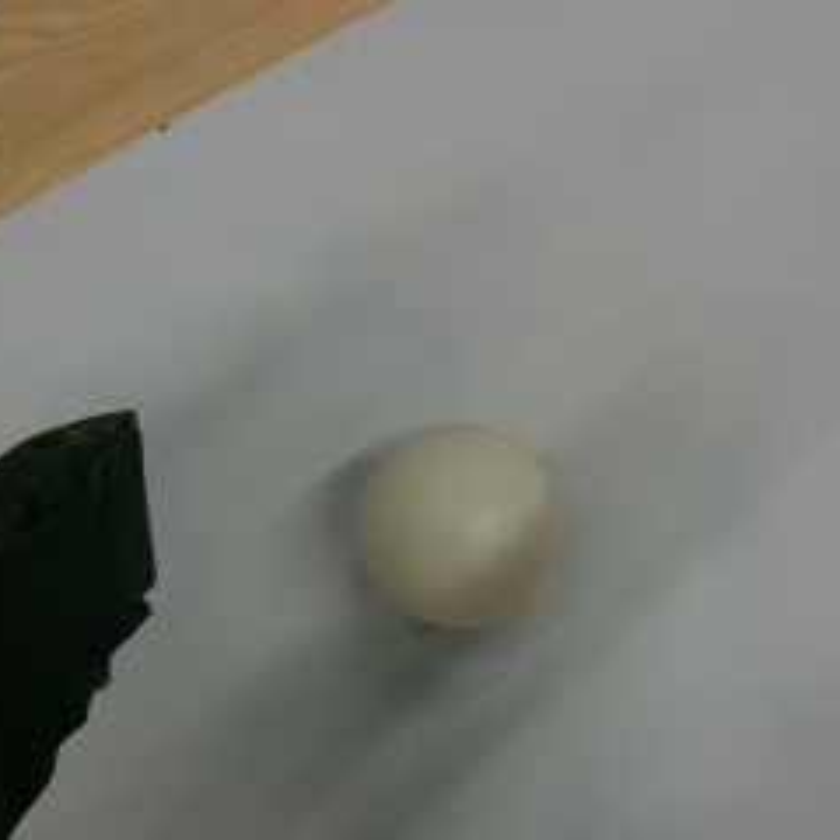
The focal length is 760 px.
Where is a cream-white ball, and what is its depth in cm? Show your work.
Location: (460, 516)
Endpoints: (460, 425), (460, 624)
Apparent size = 624 − 425 = 199 px
Actual size ≈ 3.8 cm
Distance = focal length × actual size / apparent size = 760 × 3.8 / 199 = 14.5 cm
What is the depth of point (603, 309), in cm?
19.5
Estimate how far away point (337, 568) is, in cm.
16.8
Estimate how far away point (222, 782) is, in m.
0.152
